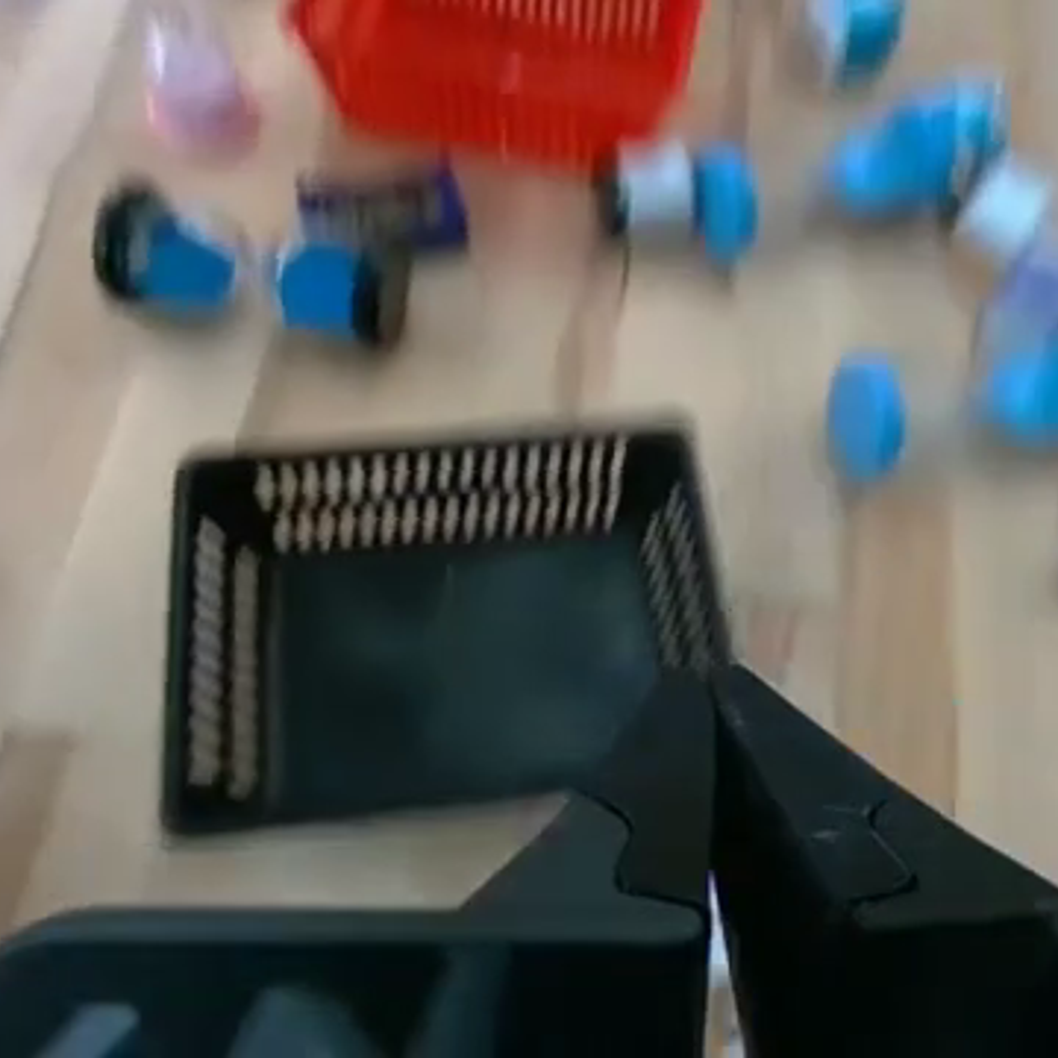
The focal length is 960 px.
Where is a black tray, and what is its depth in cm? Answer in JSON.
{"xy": [433, 615], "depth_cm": 32.0}
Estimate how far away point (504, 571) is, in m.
0.328
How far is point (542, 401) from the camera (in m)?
0.359
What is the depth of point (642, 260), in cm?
38.8
